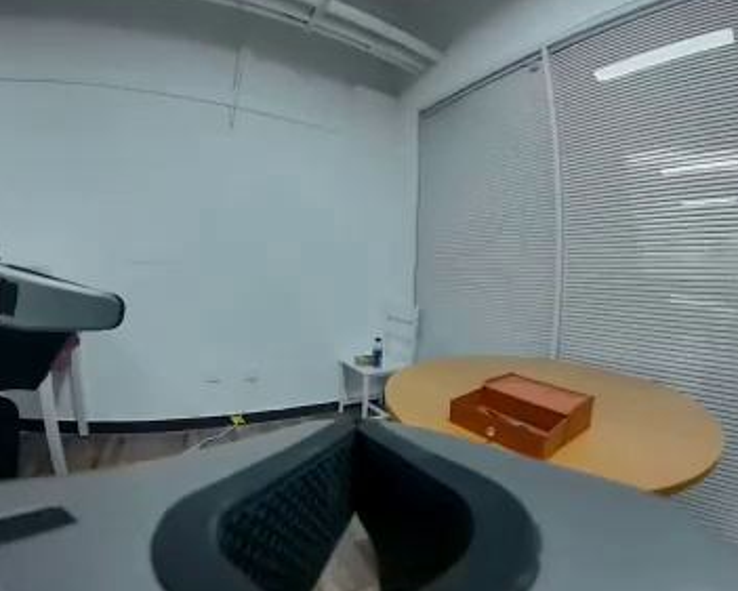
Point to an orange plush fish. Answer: I can't find the orange plush fish in this picture.
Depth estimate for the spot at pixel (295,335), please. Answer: Looks like 229 cm.
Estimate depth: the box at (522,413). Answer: Roughly 71 cm.
